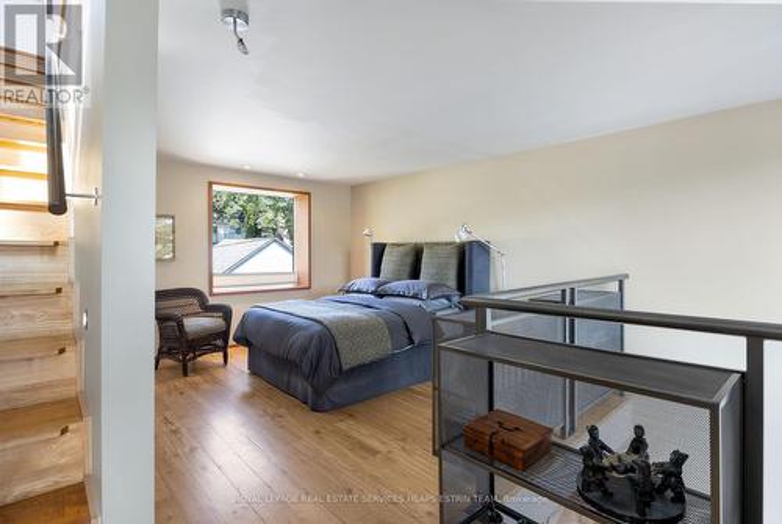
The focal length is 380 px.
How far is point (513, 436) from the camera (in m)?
1.253
